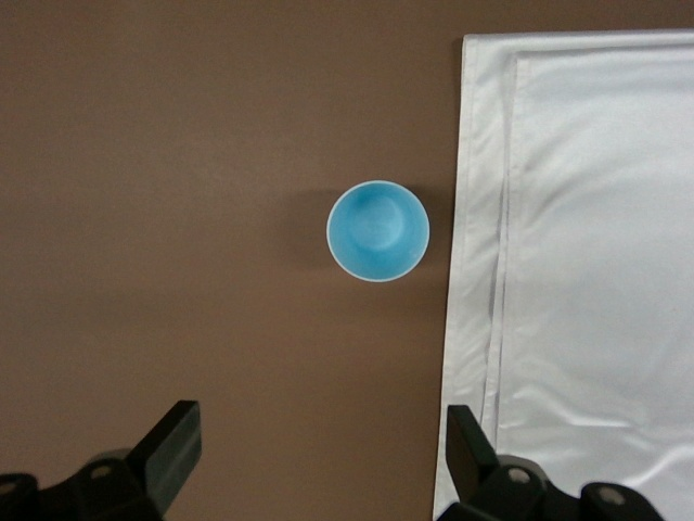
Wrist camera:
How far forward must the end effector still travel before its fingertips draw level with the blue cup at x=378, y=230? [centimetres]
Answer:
23.8 cm
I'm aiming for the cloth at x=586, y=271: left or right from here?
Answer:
right
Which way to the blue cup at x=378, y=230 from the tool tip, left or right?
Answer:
right
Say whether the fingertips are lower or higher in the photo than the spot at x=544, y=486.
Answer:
higher
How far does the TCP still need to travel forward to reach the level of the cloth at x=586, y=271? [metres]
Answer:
0.233 m
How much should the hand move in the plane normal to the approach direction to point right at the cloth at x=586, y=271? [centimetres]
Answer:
23.1 cm to the right / 3.6 cm up
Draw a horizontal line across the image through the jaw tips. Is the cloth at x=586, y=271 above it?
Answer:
yes
